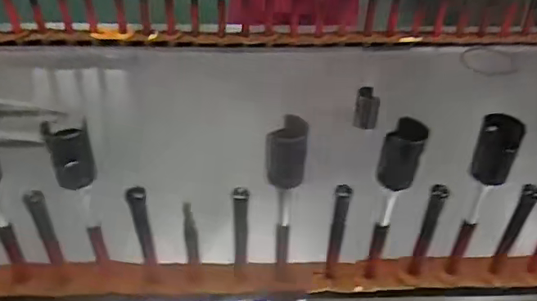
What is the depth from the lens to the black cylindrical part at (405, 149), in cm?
56.2
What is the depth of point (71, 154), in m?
0.534
